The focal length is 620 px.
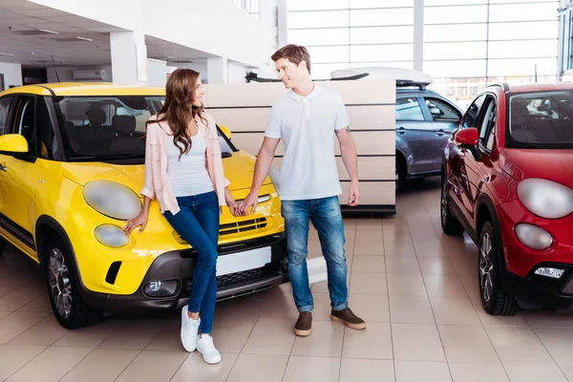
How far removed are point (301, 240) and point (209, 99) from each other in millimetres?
3721

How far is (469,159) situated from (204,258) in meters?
2.17

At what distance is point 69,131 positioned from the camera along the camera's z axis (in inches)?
145

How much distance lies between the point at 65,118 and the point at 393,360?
2.36m

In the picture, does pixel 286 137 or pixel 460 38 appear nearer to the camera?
pixel 286 137

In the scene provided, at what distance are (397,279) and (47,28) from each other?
25.7 ft

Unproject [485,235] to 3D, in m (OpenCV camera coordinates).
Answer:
(1.15, 0.26, 3.57)

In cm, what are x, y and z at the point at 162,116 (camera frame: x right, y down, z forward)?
(-60, -36, 298)

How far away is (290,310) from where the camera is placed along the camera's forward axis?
375cm

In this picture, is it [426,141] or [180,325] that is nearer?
[180,325]

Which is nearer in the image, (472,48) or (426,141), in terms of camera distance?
(426,141)

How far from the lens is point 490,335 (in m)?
3.29

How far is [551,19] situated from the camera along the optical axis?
59.5 feet

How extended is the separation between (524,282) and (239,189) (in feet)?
5.19

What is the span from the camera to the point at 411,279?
4.34 meters

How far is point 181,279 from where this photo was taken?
3.09m

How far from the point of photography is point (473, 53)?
61.4ft

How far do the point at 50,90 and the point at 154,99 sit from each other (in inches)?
25.7

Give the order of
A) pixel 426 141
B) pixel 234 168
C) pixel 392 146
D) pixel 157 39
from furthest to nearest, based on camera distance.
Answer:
1. pixel 157 39
2. pixel 426 141
3. pixel 392 146
4. pixel 234 168

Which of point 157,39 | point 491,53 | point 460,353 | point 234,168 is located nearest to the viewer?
point 460,353

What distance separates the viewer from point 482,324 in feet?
11.3

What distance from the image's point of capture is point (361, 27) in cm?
1936

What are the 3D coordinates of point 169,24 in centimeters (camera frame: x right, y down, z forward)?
(-218, -310, 1147)
